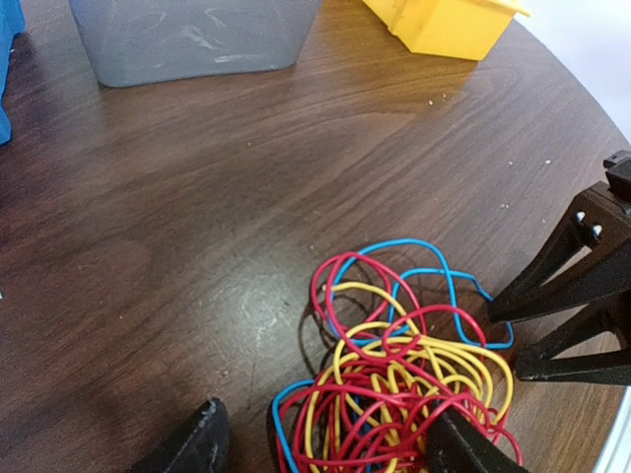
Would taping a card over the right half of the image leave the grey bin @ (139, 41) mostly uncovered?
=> yes
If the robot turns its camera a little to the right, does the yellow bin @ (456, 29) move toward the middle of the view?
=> yes
